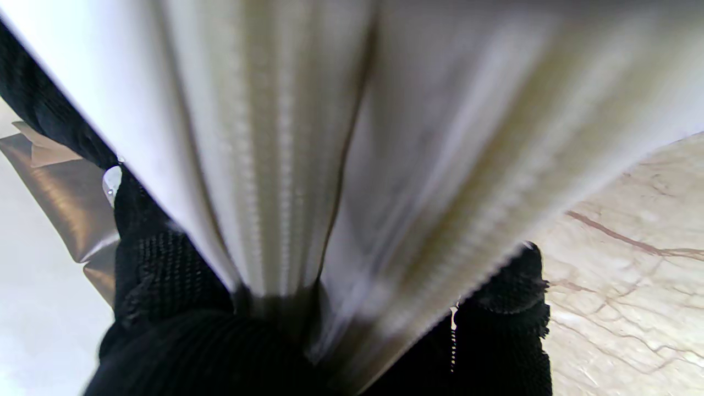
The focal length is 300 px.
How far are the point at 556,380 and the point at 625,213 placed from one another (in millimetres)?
149

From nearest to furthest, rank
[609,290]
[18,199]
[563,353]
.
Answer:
[609,290]
[563,353]
[18,199]

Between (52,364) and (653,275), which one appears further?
(52,364)

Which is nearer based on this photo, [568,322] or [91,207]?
[568,322]

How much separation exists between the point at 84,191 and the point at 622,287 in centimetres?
72.2

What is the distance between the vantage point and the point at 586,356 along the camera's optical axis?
17.3 cm

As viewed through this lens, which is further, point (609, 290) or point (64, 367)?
point (64, 367)

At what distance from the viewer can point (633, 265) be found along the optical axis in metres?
0.13

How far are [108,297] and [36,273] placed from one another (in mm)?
117

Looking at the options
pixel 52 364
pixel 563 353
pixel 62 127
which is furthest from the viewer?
pixel 52 364

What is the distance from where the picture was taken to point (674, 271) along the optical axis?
116 millimetres

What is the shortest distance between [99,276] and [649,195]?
588mm

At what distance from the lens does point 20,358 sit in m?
0.36

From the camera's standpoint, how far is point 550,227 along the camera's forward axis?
0.463ft

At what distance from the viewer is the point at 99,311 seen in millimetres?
410

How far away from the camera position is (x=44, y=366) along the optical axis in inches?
14.11

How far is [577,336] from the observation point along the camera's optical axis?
0.17 m

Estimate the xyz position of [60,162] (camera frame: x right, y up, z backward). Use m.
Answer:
(-0.547, 0.088, -0.572)

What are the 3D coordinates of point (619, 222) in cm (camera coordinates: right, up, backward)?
(11.1, -0.6, -12.0)

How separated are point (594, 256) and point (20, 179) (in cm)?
80.1

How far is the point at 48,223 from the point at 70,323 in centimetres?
19.6

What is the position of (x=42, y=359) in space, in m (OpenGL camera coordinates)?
(-0.372, -0.187, -0.363)

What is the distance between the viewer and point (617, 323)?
0.15 m
